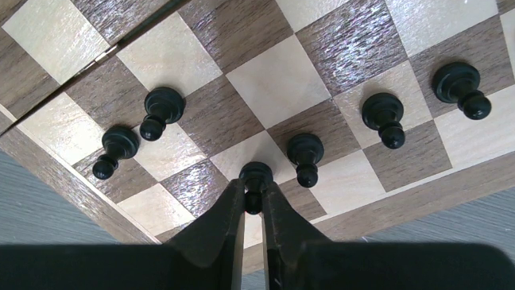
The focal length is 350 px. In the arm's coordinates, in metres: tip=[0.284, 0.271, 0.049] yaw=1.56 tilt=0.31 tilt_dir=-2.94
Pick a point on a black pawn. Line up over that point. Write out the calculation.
Black pawn: pixel (255, 175)
Where the gripper would land: (253, 172)
Error right in the image ≈ 0.001 m
Error up in the image ≈ 0.001 m
Image right, in the arm's axes = (cos(yaw), sin(yaw)) = (cos(1.56), sin(1.56)) = (0.011, 1.000)
Image up, in the arm's axes = (-sin(yaw), cos(yaw)) = (-1.000, 0.011)
Move = error right · image right + error up · image up = 0.001 · (0.011, 1.000) + 0.001 · (-1.000, 0.011) = (-0.001, 0.001) m
Goal = tip + move = (0.284, 0.271) + (-0.001, 0.001) = (0.283, 0.272) m
Length of the move = √((-0.001)² + 0.001²) = 0.001 m
Lined up before moving (within 0.02 m)? 0.001 < 0.02, so yes
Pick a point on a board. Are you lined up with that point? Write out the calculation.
Board: pixel (451, 188)
Where the gripper would land: (253, 172)
Error right in the image ≈ 0.092 m
Error up in the image ≈ -0.007 m
Image right, in the arm's axes = (cos(yaw), sin(yaw)) = (cos(1.56), sin(1.56)) = (0.011, 1.000)
Image up, in the arm's axes = (-sin(yaw), cos(yaw)) = (-1.000, 0.011)
Move = error right · image right + error up · image up = 0.092 · (0.011, 1.000) + (-0.007) · (-1.000, 0.011) = (0.008, 0.092) m
Goal = tip + move = (0.284, 0.271) + (0.008, 0.092) = (0.292, 0.363) m
Length of the move = √(0.008² + 0.092²) = 0.092 m
Lined up (within 0.02 m)? 0.092 ≥ 0.02, so no
